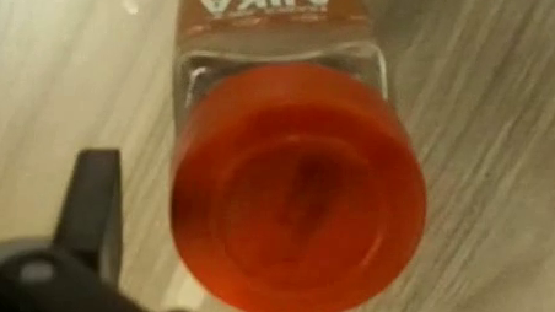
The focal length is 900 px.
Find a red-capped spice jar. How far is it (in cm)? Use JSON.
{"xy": [297, 200], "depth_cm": 14.9}
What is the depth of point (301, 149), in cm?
14.5
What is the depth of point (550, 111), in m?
0.26
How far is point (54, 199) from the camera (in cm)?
27.2
